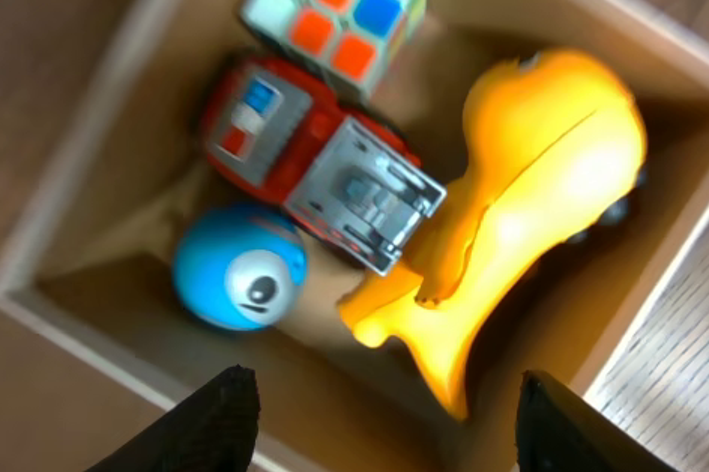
Q: Where is the orange round toy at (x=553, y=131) relative to my fingertips, in my own frame?
(a) left: 5.9 centimetres, up: 2.7 centimetres and forward: 8.8 centimetres
(b) right: 5.9 centimetres, down: 2.7 centimetres and forward: 8.8 centimetres
(c) left: 5.9 centimetres, down: 2.7 centimetres and forward: 8.8 centimetres
(d) right: 5.9 centimetres, up: 2.7 centimetres and forward: 8.8 centimetres
A: (d) right: 5.9 centimetres, up: 2.7 centimetres and forward: 8.8 centimetres
Q: What distance lies between the blue ball and the tips of the gripper?
(a) 73.7 centimetres
(b) 11.9 centimetres
(c) 40.1 centimetres
(d) 21.9 centimetres
A: (b) 11.9 centimetres
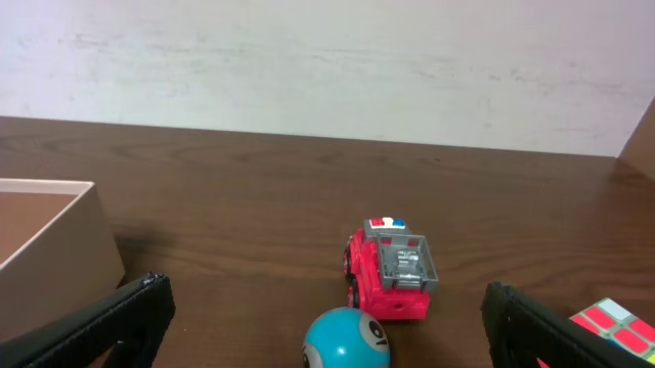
Q: What distance lies between the red toy at (x=390, y=289) and the tips of the gripper?
(a) 14.7 centimetres
(b) 28.1 centimetres
(c) 53.9 centimetres
(d) 103.4 centimetres
A: (a) 14.7 centimetres
